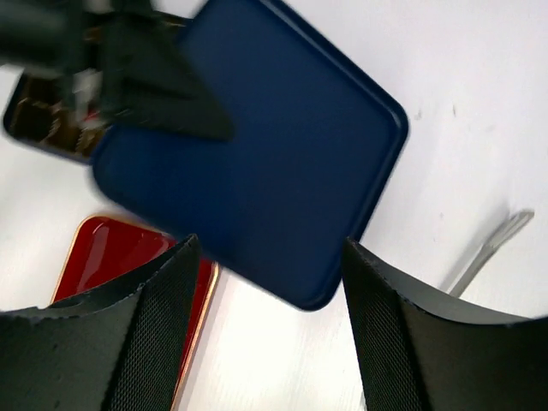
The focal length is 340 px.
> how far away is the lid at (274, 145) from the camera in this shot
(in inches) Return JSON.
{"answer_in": 9.7}
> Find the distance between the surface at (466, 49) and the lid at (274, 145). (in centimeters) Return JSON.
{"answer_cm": 30.5}
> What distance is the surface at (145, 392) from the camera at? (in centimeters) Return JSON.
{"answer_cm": 8.8}
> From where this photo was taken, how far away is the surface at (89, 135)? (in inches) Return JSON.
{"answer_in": 14.7}
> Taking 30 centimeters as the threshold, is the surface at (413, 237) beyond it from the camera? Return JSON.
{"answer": true}
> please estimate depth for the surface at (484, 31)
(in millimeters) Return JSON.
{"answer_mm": 395}
